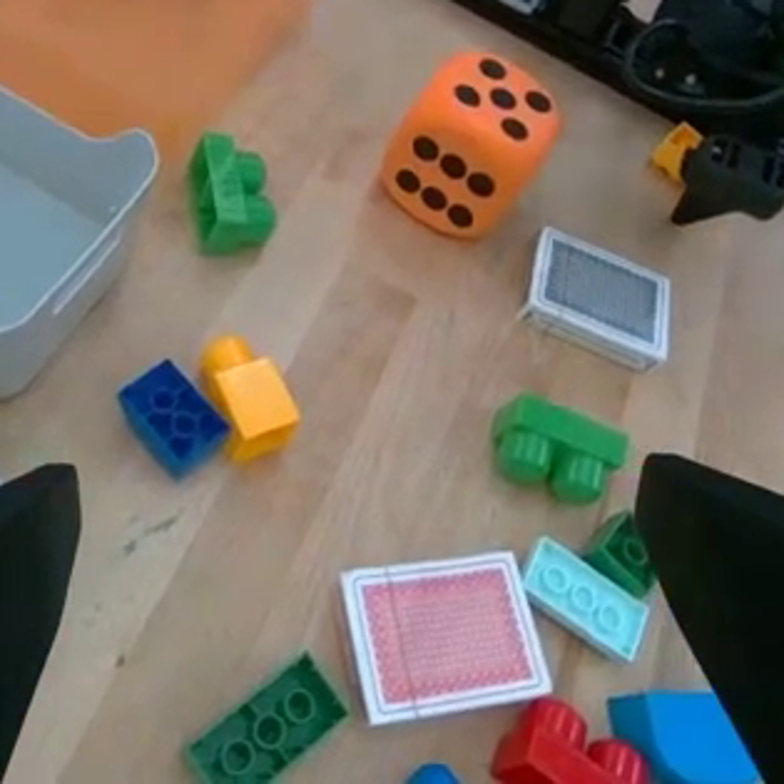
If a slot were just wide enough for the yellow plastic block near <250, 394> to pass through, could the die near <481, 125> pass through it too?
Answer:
No.
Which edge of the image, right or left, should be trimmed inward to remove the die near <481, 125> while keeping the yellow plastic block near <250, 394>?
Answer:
Right.
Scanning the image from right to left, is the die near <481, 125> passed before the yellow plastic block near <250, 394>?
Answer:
Yes.
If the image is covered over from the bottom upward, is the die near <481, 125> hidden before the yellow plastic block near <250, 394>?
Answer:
No.
